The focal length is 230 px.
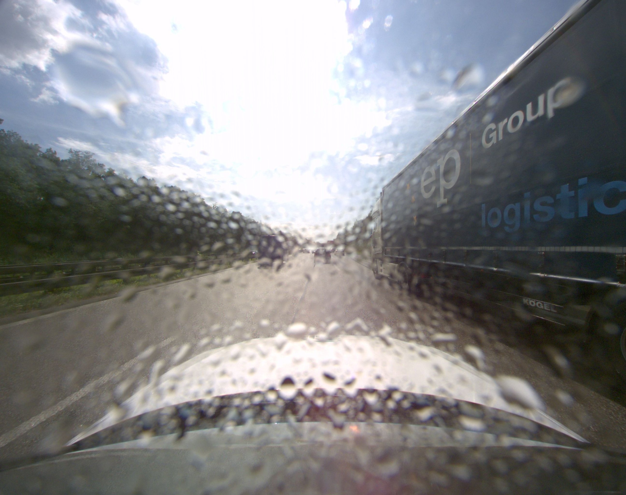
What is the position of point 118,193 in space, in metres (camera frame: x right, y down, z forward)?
(-40.67, -10.62, 47.92)

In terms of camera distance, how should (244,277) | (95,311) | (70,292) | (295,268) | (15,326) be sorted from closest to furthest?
(15,326)
(95,311)
(70,292)
(244,277)
(295,268)

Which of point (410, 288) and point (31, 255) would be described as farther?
point (31, 255)

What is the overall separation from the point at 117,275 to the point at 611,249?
1257 cm

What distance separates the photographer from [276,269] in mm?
16626

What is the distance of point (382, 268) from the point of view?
10.0 metres

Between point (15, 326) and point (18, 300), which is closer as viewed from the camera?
point (15, 326)

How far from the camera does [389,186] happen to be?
9013 mm

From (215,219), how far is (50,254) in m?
43.8

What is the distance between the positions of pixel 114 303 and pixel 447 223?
870 centimetres

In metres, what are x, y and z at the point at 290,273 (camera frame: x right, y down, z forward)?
(-1.57, 1.58, 13.62)

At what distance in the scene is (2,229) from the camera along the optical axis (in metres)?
27.4

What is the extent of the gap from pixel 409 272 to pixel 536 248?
4456 millimetres

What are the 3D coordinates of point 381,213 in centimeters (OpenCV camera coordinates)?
(283, -142, 1029)

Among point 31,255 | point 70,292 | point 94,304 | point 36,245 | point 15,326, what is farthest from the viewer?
point 36,245

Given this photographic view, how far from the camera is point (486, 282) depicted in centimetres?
432

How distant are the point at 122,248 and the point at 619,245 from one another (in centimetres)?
5491

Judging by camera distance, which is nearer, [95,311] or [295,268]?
[95,311]

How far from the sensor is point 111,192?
48929 millimetres

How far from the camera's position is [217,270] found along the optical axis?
1646 centimetres

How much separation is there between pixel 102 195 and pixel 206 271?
45135 mm

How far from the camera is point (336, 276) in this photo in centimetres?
1229

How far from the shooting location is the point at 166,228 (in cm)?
5342
